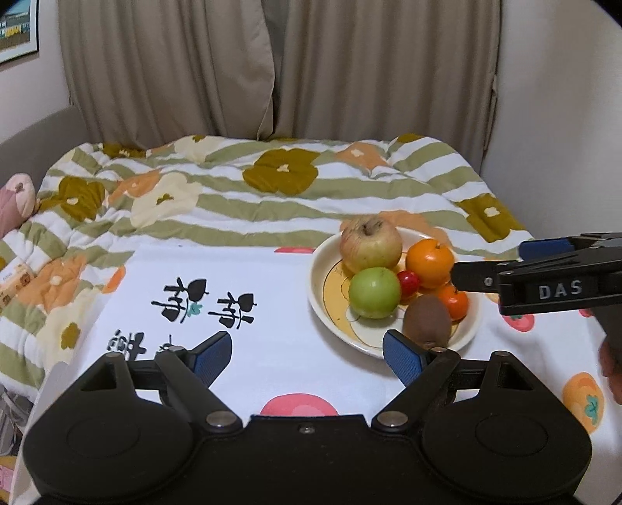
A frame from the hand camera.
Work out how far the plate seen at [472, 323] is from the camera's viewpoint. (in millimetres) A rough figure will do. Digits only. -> 256
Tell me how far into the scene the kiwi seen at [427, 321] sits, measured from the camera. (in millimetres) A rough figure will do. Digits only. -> 250
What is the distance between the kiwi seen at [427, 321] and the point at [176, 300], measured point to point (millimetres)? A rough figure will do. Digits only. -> 276
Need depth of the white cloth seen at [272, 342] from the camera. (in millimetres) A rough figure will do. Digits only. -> 282
